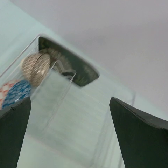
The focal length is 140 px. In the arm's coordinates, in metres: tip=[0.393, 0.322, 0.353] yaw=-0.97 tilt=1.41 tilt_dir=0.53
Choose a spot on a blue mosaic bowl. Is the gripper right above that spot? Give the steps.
Blue mosaic bowl: pixel (16, 93)
Spot straight below the gripper: (29, 136)
Gap right in the image ≈ -0.059 m
Gap up in the image ≈ 0.094 m
Image right, in the arm's axes = (cos(yaw), sin(yaw)) = (cos(-0.97), sin(-0.97)) = (0.565, -0.825)
Image up, in the arm's axes = (-sin(yaw), cos(yaw)) = (0.825, 0.565)
Move = gap right × image right + gap up × image up = -0.059 × (0.565, -0.825) + 0.094 × (0.825, 0.565) = (0.044, 0.102) m
Target = tip + move = (0.393, 0.322) + (0.044, 0.102) = (0.437, 0.424) m
Length of the move = √(0.044² + 0.102²) = 0.111 m
Lined up (within 0.02 m)? 0.111 ≥ 0.02, so no
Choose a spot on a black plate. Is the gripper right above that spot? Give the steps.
Black plate: pixel (76, 68)
Spot straight below the gripper: (29, 136)
Gap right in the image ≈ 0.094 m
Gap up in the image ≈ 0.177 m
Image right, in the arm's axes = (cos(yaw), sin(yaw)) = (cos(-0.97), sin(-0.97)) = (0.565, -0.825)
Image up, in the arm's axes = (-sin(yaw), cos(yaw)) = (0.825, 0.565)
Move = gap right × image right + gap up × image up = 0.094 × (0.565, -0.825) + 0.177 × (0.825, 0.565) = (0.199, 0.022) m
Target = tip + move = (0.393, 0.322) + (0.199, 0.022) = (0.592, 0.344) m
Length of the move = √(0.199² + 0.022²) = 0.200 m
Lined up (within 0.02 m)? 0.200 ≥ 0.02, so no
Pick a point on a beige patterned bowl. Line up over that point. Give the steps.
Beige patterned bowl: pixel (36, 69)
Spot straight below the gripper: (29, 136)
Gap right in the image ≈ -0.015 m (measured in the arm's xy plane; from this camera angle, the point appears right of the landing spot)
Gap up in the image ≈ 0.191 m
Image right, in the arm's axes = (cos(yaw), sin(yaw)) = (cos(-0.97), sin(-0.97)) = (0.565, -0.825)
Image up, in the arm's axes = (-sin(yaw), cos(yaw)) = (0.825, 0.565)
Move = gap right × image right + gap up × image up = -0.015 × (0.565, -0.825) + 0.191 × (0.825, 0.565) = (0.149, 0.120) m
Target = tip + move = (0.393, 0.322) + (0.149, 0.120) = (0.542, 0.442) m
Length of the move = √(0.149² + 0.120²) = 0.191 m
Lined up before moving (within 0.02 m)? 0.191 ≥ 0.02, so no
